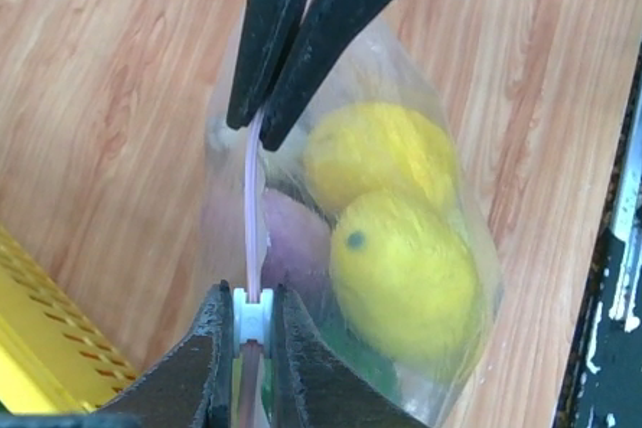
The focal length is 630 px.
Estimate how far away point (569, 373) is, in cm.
40.3
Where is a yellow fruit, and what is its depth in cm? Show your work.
Position in the image: (375, 144)
Opposite edges: (303, 161), (454, 155)
Apparent size = √((454 - 303)² + (161 - 155)²) = 151 px
Actual size ≈ 6.2 cm
Depth = focal length · actual size / apparent size = 630 · 6.2 / 151 = 25.9 cm
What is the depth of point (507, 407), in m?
0.397
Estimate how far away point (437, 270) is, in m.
0.233
